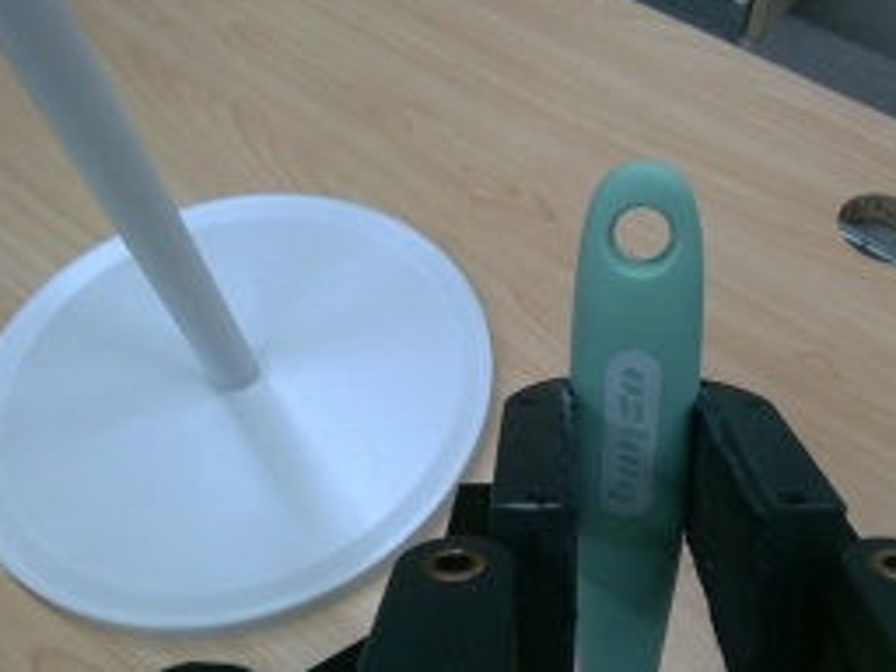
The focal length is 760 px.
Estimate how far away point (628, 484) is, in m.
0.105
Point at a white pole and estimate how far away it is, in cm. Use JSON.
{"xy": [166, 246], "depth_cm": 23.9}
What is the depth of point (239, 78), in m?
0.427
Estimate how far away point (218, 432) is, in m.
0.294
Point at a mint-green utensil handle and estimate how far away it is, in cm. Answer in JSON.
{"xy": [635, 302], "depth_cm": 9.3}
